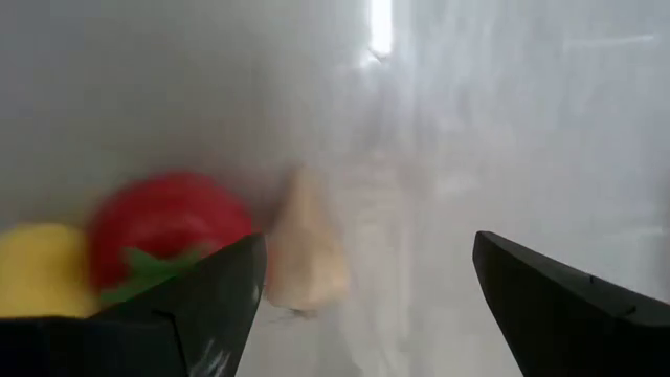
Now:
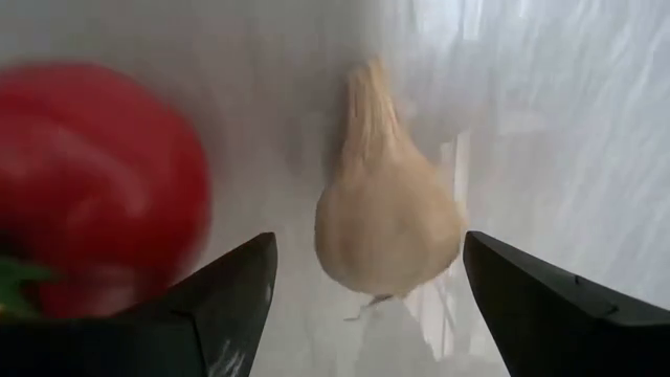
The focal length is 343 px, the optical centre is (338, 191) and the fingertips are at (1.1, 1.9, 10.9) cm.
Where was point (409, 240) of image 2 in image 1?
[301, 274]
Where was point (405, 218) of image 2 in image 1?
[301, 260]
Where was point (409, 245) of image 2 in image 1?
[301, 277]
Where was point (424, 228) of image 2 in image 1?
[309, 267]
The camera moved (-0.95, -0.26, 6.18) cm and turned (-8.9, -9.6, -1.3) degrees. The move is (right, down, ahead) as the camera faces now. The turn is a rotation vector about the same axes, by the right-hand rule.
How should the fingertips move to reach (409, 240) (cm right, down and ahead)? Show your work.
Same point in image 1: (301, 274)
Lens distortion: small
Without the rotation = (301, 274) rotated by (8.9, 9.6, 1.3) degrees = (358, 219)
Shift in x = 358 - 409 = -51 px
Pixels from centre = 358 - 338 = 20 px
Depth = (focal length * move right - pixels from centre * move ahead) / shift = (343 * (-0.95) - 20 * 6.18) / (-51) = (-325.85 - 123.6) / (-51) = -449.45 / (-51) = 8.8 cm
Right of the camera = (x - centre x) * depth / focal length = (409 - 338) * 8.8 / 343 = 1.8 cm
Down from the camera = (y - centre y) * depth / focal length = (240 - 191) * 8.8 / 343 = 1.3 cm
From the fingertips = (right, down, depth) - fingertips = (1.8, 1.3, 8.8) - (1.1, 1.9, 10.9) = (0.7, -0.6, -2.1) cm
If I closed now, would that point be between the fingertips? maybe
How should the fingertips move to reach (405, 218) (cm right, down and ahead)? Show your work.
Same point in image 1: (301, 260)
Lens distortion: small
Without the rotation = (301, 260) rotated by (8.9, 9.6, 1.3) degrees = (358, 205)
Shift in x = 358 - 405 = -47 px
Pixels from centre = 358 - 338 = 20 px
Depth = (focal length * move right - pixels from centre * move ahead) / shift = (343 * (-0.95) - 20 * 6.18) / (-47) = (-325.85 - 123.6) / (-47) = -449.45 / (-47) = 9.6 cm
Right of the camera = (x - centre x) * depth / focal length = (405 - 338) * 9.6 / 343 = 1.9 cm
Down from the camera = (y - centre y) * depth / focal length = (218 - 191) * 9.6 / 343 = 0.8 cm
From the fingertips = (right, down, depth) - fingertips = (1.9, 0.8, 9.6) - (1.1, 1.9, 10.9) = (0.8, -1.1, -1.3) cm
If I closed now, would that point be between the fingertips? maybe
